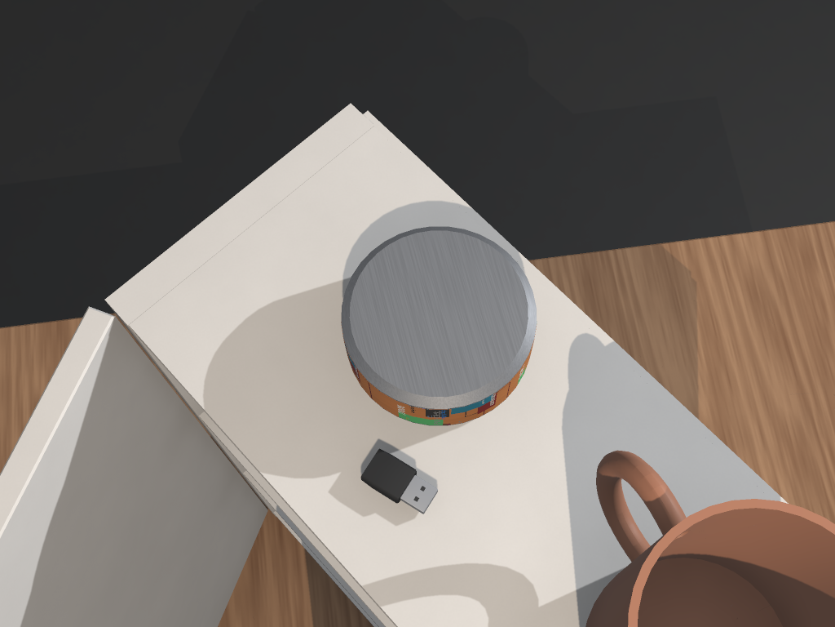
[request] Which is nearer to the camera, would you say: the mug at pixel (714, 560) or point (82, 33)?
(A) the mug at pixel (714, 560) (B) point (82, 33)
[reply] A
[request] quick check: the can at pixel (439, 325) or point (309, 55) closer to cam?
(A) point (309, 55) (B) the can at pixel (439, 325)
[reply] B
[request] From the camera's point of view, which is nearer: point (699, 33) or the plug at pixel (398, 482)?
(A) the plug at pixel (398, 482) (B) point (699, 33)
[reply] A
